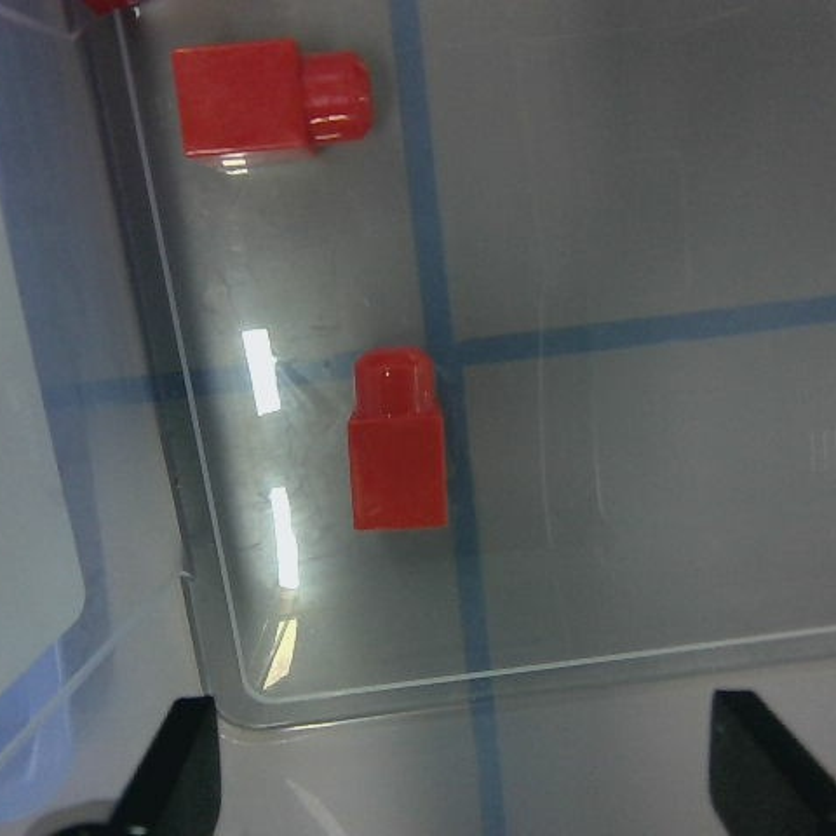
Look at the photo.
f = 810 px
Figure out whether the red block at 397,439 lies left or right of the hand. left
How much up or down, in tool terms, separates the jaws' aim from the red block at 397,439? 40 mm up
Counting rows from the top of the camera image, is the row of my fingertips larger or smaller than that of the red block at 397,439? larger
